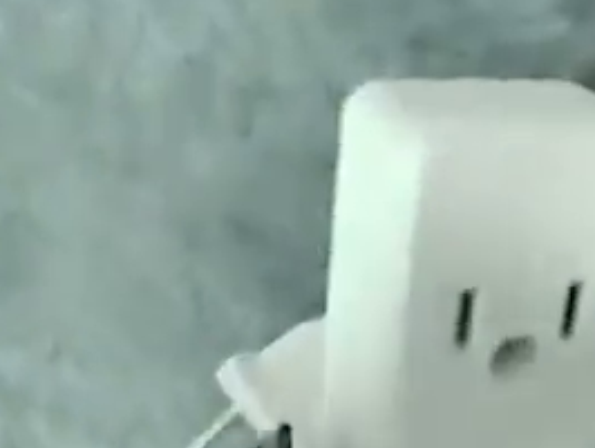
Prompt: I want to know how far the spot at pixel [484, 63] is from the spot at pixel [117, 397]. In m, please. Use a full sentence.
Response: Measured in 3D, the distance from the spot at pixel [484, 63] to the spot at pixel [117, 397] is 0.077 m.

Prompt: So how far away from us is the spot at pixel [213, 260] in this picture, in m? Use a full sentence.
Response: The spot at pixel [213, 260] appears at a camera distance of 0.152 m.

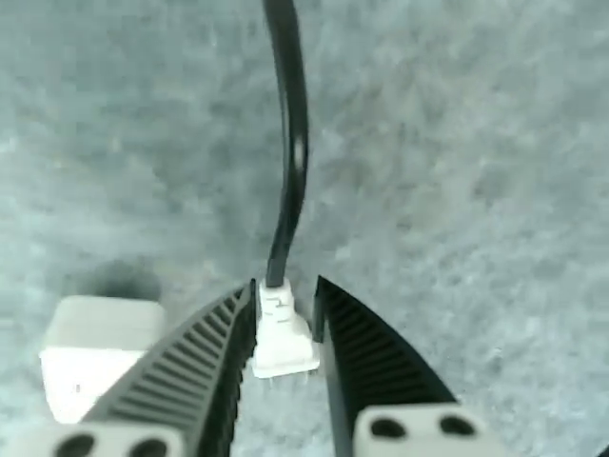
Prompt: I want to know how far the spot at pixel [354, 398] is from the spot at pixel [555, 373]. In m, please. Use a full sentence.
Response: Measured in 3D, the distance from the spot at pixel [354, 398] to the spot at pixel [555, 373] is 0.160 m.

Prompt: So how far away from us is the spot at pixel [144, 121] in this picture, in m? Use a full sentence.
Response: The spot at pixel [144, 121] appears at a camera distance of 0.114 m.

